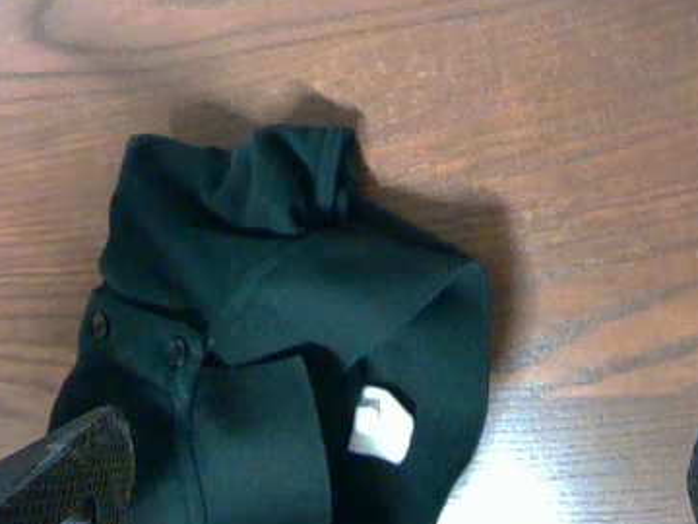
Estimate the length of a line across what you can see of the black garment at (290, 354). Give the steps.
Physical span ≈ 18.7 cm
Edges: (81, 352), (488, 357)
Apparent span = √((488 - 81)² + (357 - 352)²) = 407 px
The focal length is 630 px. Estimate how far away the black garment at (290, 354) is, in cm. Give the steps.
Depth = focal length × physical span / apparent span = 630 × 18.7 / 407 = 28.9 cm
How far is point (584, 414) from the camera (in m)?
0.294
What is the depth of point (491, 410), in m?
0.306
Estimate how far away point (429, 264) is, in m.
0.279
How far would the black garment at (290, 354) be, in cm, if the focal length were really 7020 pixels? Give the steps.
Depth = focal length × physical span / apparent span = 7020 × 18.7 / 407 = 322.5 cm
